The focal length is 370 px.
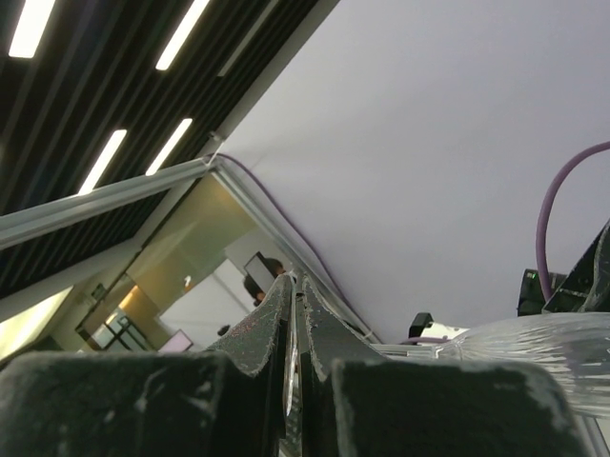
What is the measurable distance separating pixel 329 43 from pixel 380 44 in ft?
0.33

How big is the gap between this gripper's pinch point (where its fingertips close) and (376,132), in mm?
654

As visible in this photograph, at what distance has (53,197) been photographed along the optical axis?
266.5 cm

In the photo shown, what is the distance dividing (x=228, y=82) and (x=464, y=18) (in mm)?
2814

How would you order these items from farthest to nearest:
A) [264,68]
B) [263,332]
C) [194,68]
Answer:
[264,68]
[194,68]
[263,332]

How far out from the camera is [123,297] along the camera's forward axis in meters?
4.15

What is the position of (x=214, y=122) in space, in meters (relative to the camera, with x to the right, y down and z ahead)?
(-0.870, -1.058, 3.605)

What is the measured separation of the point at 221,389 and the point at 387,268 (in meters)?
0.84

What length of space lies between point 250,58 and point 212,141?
39.34 inches

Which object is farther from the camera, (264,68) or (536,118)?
(264,68)

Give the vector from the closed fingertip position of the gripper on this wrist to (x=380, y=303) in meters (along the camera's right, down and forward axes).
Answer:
(0.183, 0.150, 0.736)

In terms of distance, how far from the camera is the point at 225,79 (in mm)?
3064

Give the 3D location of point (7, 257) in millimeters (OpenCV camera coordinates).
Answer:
(-2342, 204, 2902)

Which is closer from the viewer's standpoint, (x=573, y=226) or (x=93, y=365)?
(x=93, y=365)

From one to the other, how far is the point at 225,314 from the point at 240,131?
333.1cm

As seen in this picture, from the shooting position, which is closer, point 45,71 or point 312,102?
point 312,102

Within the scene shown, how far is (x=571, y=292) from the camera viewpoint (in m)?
0.29

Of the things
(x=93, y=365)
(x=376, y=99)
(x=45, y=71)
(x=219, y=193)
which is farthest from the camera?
(x=219, y=193)

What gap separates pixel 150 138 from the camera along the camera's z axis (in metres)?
2.97

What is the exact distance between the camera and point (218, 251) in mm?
4087

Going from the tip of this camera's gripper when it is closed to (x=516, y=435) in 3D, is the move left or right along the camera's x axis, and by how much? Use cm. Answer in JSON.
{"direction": "right", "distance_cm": 2.1}

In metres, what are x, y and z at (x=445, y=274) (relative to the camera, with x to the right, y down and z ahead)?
(0.302, 0.092, 0.800)

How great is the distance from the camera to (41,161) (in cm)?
224.8

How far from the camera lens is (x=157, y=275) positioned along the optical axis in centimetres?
448.1

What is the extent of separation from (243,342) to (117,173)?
134.53 inches

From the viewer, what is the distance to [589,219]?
66.6 cm

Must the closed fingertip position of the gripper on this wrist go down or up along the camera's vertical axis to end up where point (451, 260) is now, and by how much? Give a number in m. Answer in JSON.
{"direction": "down", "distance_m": 0.040}
